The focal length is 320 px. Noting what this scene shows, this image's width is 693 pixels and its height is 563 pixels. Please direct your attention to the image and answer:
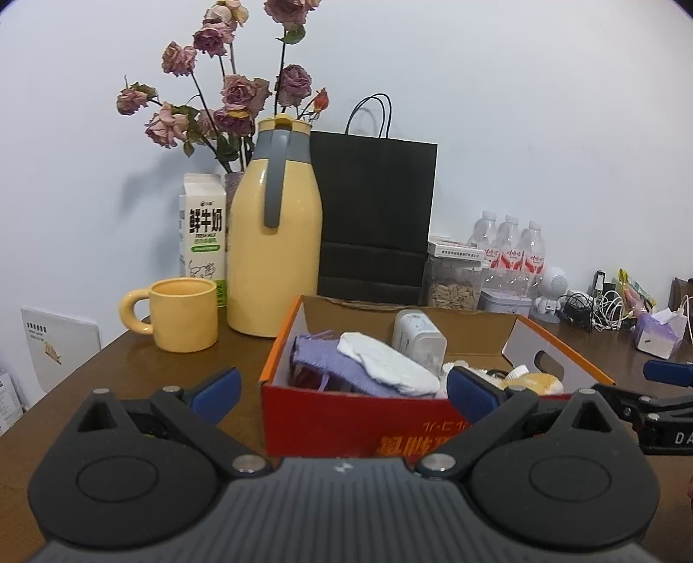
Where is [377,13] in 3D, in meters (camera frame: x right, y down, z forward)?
(0.077, -0.637, 0.539)

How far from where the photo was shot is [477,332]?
44.0 centimetres

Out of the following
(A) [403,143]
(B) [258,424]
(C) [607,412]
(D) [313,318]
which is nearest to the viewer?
(C) [607,412]

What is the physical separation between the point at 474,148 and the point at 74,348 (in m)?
1.222

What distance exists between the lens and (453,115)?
0.610m

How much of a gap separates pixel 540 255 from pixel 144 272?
0.942 meters

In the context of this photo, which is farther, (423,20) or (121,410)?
(423,20)

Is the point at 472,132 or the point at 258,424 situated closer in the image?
the point at 258,424

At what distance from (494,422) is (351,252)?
19.96 inches

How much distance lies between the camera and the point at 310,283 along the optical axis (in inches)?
18.23

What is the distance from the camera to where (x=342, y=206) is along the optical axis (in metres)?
0.557

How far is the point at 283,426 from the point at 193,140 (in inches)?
18.96

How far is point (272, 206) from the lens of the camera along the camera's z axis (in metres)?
0.380

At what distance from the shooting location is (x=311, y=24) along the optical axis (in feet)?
1.791

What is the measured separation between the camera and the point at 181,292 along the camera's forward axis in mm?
420

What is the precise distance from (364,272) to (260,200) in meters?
0.244

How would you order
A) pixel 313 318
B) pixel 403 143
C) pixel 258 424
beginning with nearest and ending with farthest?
pixel 258 424 → pixel 313 318 → pixel 403 143

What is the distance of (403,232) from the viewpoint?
55.9cm

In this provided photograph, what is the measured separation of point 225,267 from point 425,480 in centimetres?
53.3

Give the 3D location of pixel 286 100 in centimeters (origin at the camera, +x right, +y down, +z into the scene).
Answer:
(-9.1, -29.9, 44.2)

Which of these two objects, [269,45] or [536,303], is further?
[536,303]

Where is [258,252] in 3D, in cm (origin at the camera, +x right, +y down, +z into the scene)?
(-11.4, -4.9, 41.6)

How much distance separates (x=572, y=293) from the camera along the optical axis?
0.664 m
